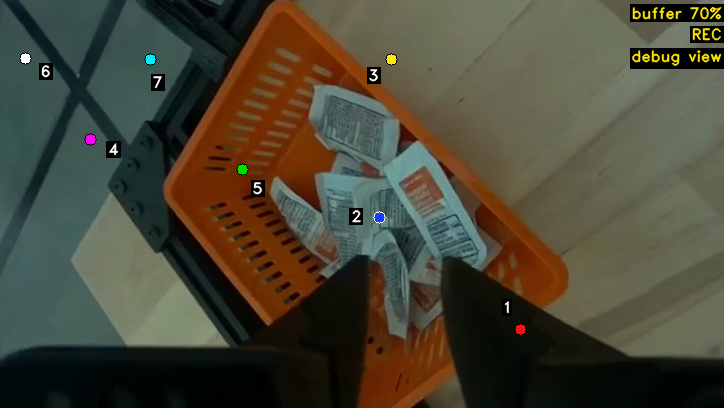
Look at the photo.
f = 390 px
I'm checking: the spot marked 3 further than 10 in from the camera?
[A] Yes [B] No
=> B
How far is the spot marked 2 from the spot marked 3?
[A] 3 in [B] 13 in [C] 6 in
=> A
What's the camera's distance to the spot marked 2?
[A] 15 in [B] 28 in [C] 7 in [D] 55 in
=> C
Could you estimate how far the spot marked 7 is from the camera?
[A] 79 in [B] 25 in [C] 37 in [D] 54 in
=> D
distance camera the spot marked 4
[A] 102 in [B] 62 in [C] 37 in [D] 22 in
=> B
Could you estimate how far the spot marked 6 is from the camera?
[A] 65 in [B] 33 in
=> A
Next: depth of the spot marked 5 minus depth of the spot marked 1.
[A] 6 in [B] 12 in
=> A
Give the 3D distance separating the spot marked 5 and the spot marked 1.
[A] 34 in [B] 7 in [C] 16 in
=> B
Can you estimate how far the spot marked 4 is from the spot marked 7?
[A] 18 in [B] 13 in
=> A
